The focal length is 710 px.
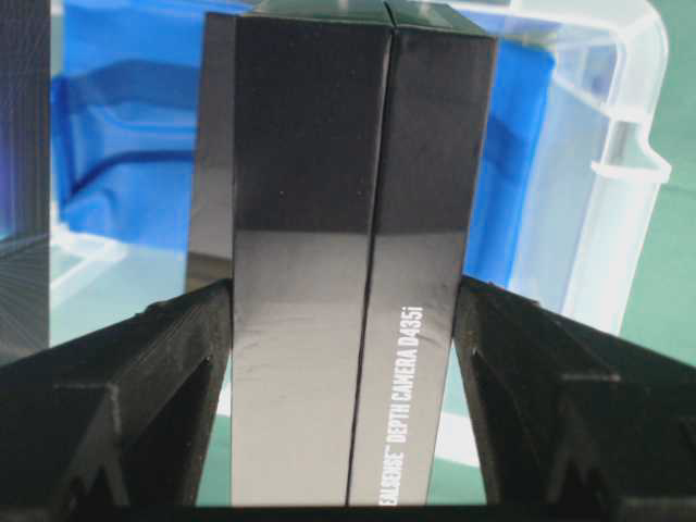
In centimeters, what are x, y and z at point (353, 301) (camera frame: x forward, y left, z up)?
(15.5, -0.2, -0.7)

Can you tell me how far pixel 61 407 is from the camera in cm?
8.7

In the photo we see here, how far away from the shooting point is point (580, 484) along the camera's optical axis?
0.090 m

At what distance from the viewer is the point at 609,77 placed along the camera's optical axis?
25.4 cm

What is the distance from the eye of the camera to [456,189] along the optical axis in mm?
143

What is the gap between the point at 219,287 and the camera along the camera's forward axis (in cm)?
14.4

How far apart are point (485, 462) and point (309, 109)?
73mm

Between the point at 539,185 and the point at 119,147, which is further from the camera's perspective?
the point at 119,147

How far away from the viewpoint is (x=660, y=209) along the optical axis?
40.7 centimetres

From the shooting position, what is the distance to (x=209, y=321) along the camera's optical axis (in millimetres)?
133

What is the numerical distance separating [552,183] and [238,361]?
21.3 centimetres

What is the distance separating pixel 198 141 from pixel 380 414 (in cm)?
20.1

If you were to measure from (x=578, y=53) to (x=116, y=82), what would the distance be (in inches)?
10.05

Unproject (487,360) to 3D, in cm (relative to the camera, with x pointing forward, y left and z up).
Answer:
(12.9, -2.6, -1.6)

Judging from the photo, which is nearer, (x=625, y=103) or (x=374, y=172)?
(x=374, y=172)

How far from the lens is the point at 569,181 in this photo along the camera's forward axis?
295mm

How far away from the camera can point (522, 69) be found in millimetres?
349

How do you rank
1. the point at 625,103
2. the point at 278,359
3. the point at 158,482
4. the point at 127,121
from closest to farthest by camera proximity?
1. the point at 158,482
2. the point at 278,359
3. the point at 625,103
4. the point at 127,121

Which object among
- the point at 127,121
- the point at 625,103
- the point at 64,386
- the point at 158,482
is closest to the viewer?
the point at 64,386

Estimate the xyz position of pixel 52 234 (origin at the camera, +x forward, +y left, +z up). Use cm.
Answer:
(44.0, 18.1, 2.2)

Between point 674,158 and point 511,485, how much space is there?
1.099 ft

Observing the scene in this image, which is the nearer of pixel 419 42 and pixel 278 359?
pixel 419 42

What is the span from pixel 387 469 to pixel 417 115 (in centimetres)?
8.9
